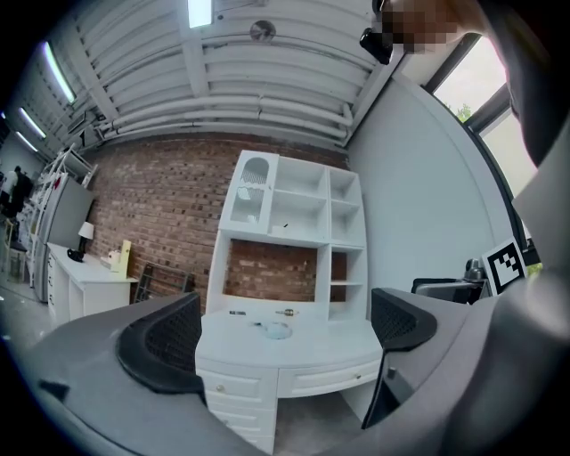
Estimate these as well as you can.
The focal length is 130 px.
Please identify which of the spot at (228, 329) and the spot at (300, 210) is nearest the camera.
spot at (228, 329)

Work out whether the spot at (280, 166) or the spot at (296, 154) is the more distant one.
spot at (296, 154)

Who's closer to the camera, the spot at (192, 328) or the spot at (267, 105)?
spot at (192, 328)

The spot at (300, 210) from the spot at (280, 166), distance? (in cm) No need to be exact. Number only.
41

